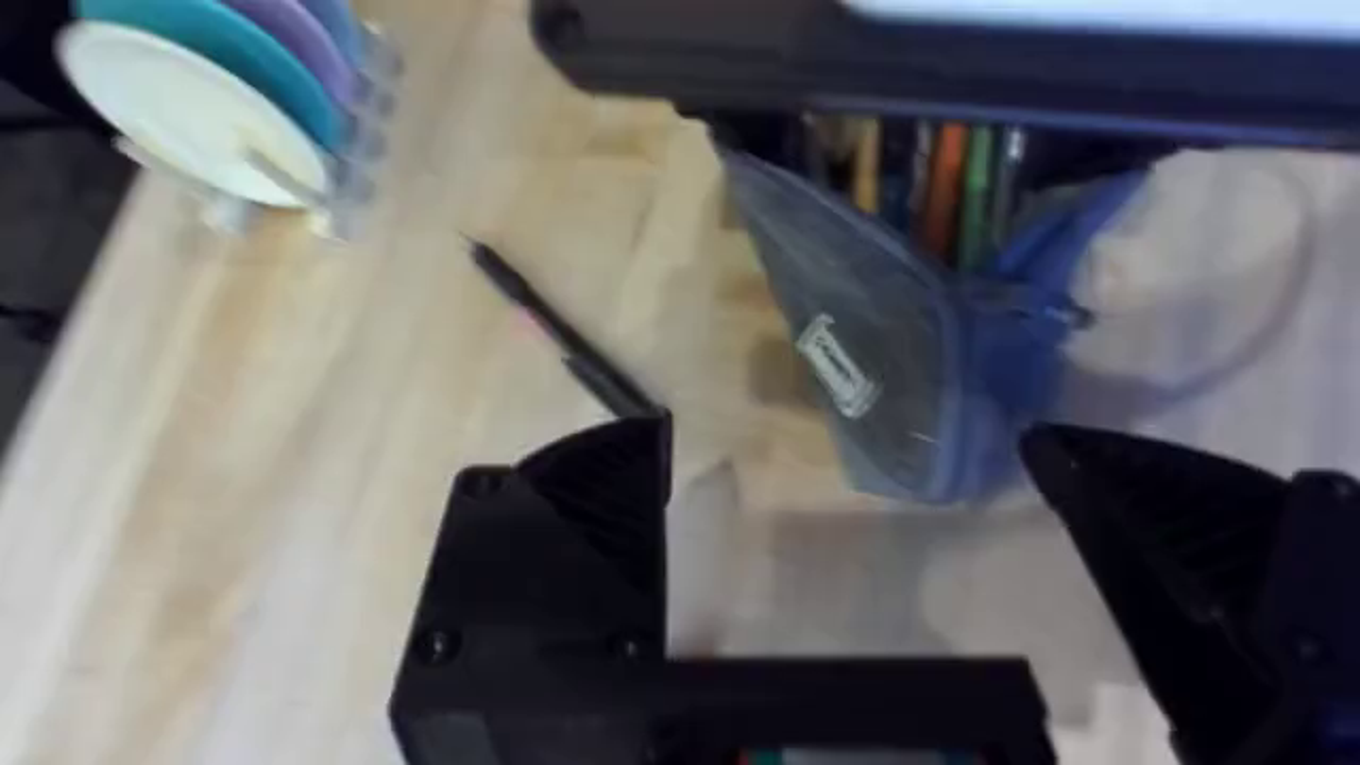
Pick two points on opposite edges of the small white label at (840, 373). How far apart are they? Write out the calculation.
Actual size ≈ 4.1 cm
Edge pixels: (807, 326), (868, 411)
Apparent size = √((868 - 807)² + (411 - 326)²) = 105 px
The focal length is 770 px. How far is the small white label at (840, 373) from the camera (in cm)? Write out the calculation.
Distance from the camera = focal length × actual size / apparent size = 770 × 4.1 / 105 = 30.1 cm
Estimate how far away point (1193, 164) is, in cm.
33.1
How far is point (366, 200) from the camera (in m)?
0.420
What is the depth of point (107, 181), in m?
1.635
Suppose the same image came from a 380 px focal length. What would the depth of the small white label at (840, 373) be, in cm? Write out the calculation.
Distance from the camera = focal length × actual size / apparent size = 380 × 4.1 / 105 = 14.8 cm
